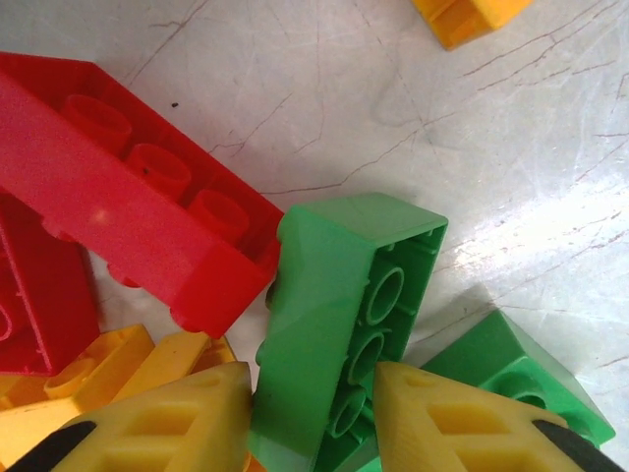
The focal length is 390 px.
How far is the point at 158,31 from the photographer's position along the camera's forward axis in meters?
0.087

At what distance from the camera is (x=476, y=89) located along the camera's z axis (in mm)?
83

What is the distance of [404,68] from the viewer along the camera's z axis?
0.274 ft

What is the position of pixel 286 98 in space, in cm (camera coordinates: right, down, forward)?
(-0.5, -3.2, 8.9)

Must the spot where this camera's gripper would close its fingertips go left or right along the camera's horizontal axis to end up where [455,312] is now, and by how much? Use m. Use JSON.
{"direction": "right", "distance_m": 0.038}

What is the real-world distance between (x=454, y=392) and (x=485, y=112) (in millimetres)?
59

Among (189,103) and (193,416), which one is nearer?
(193,416)

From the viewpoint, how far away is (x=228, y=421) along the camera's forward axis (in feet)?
0.231

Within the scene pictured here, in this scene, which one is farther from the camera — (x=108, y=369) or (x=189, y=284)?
(x=108, y=369)

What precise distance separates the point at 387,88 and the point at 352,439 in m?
0.083

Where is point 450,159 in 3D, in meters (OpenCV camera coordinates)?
(0.033, -0.018, 0.089)

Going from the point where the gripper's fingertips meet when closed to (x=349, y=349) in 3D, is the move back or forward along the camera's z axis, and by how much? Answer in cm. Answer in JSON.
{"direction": "back", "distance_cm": 1.7}

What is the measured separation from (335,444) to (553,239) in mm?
72

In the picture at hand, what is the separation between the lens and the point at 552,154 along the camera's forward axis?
0.281ft

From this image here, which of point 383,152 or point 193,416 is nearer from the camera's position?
point 193,416

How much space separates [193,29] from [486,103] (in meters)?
0.068

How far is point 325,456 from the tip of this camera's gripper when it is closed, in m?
0.017

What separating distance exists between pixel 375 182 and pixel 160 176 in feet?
0.159

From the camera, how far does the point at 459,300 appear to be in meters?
0.101

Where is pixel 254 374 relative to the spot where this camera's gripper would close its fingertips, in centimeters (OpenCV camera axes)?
(-1.8, 0.7, 2.5)

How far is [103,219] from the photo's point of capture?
0.229 ft

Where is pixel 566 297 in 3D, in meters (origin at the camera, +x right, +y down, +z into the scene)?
(0.065, 0.015, 0.097)

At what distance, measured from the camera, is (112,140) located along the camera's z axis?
0.076 meters

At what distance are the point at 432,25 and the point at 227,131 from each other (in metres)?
0.051

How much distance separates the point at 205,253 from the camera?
70 mm
